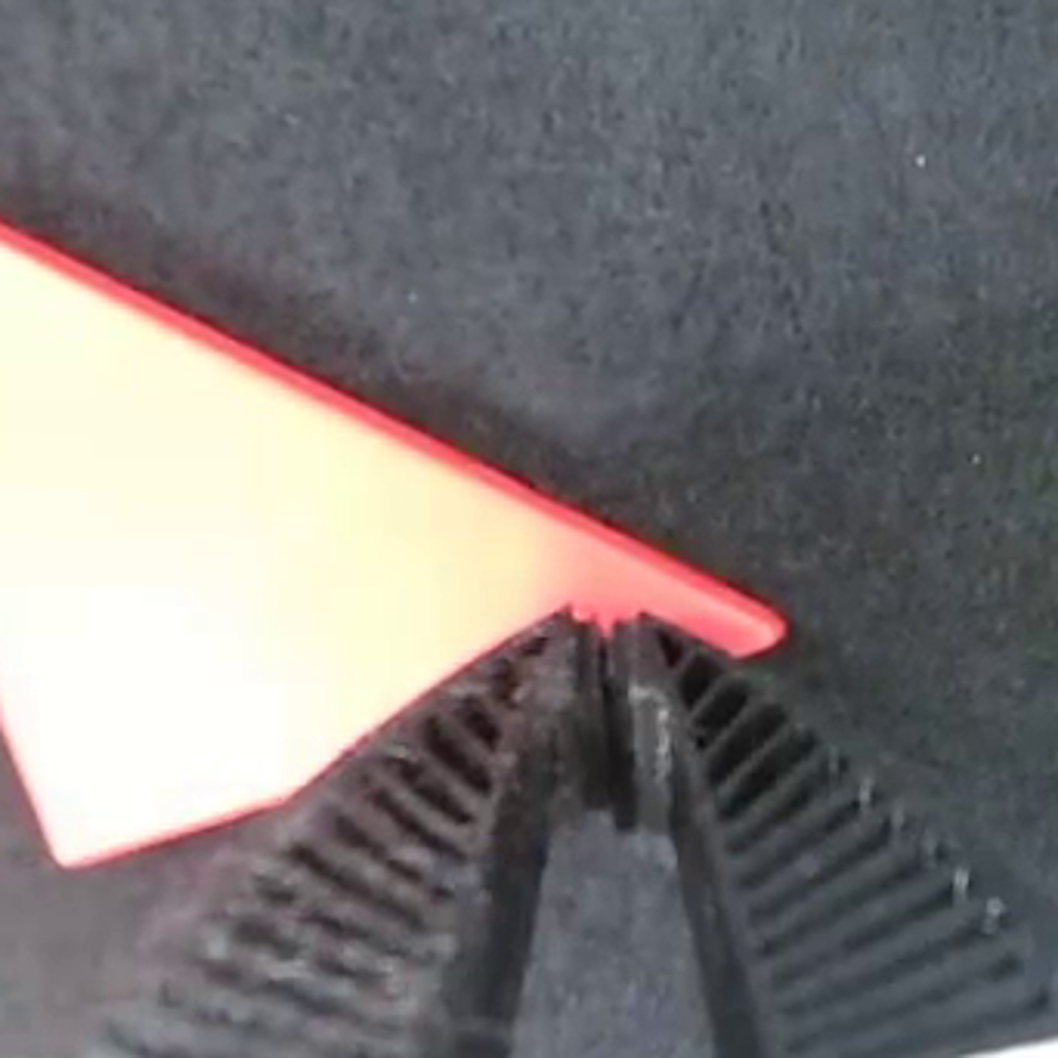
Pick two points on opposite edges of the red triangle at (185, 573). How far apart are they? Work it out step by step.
Real size ≈ 4.8 cm
Edge pixels: (50, 846), (287, 369)
Size in the image = √((287 - 50)² + (846 - 369)²) = 533 px
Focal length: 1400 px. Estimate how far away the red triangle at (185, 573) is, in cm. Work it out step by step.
Distance from the camera = focal length · real size / size in the image = 1400 · 4.8 / 533 = 12.6 cm
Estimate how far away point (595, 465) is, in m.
0.131
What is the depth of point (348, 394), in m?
0.130
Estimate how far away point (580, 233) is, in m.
0.128
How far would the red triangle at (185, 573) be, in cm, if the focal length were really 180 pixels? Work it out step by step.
Distance from the camera = focal length · real size / size in the image = 180 · 4.8 / 533 = 1.6 cm
